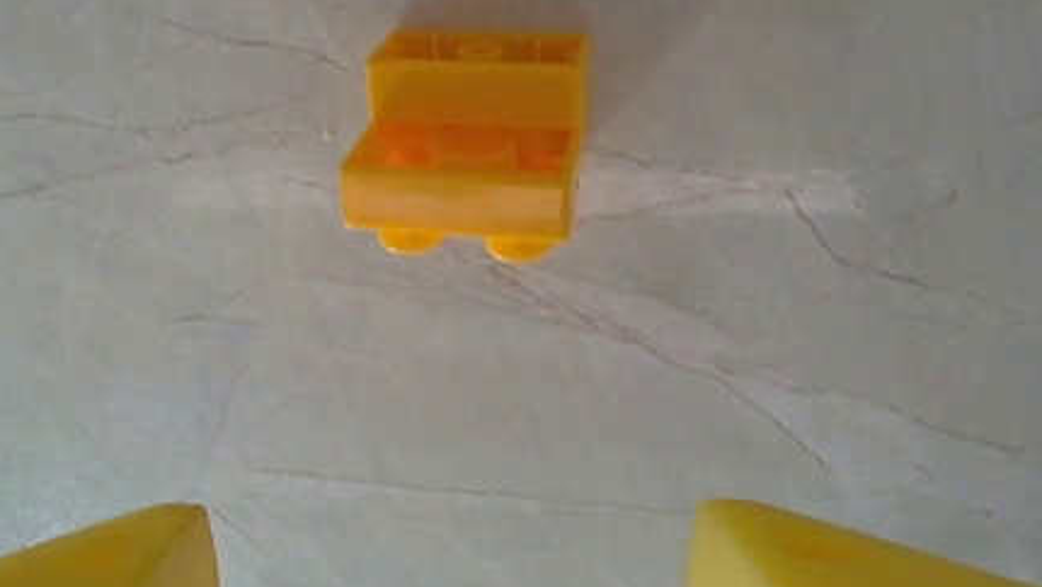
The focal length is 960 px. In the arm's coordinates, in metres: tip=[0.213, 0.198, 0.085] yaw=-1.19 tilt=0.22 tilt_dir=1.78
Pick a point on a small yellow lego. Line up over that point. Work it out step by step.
Small yellow lego: pixel (468, 151)
Spot straight below the gripper: (540, 218)
Error right in the image ≈ -0.008 m
Error up in the image ≈ 0.020 m
Image right, in the arm's axes = (cos(yaw), sin(yaw)) = (cos(-1.19), sin(-1.19)) = (0.372, -0.928)
Image up, in the arm's axes = (-sin(yaw), cos(yaw)) = (0.928, 0.372)
Move = error right · image right + error up · image up = -0.008 · (0.372, -0.928) + 0.020 · (0.928, 0.372) = (0.016, 0.015) m
Target = tip + move = (0.213, 0.198) + (0.016, 0.015) = (0.229, 0.213) m
Distance to move = √(0.016² + 0.015²) = 0.022 m
Lined up before moving (within 0.02 m)? 0.022 ≥ 0.02, so no
